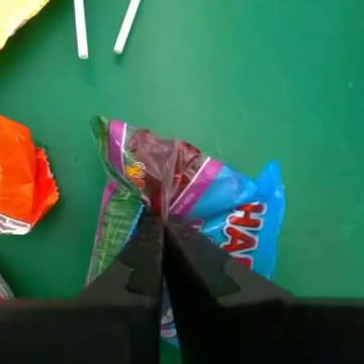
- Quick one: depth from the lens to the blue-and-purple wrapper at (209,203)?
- ~10.5 centimetres
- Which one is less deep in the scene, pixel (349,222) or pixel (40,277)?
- Pixel (40,277)
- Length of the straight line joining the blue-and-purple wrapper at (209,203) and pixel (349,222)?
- ~5.7 centimetres
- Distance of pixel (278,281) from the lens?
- ~12.2 centimetres
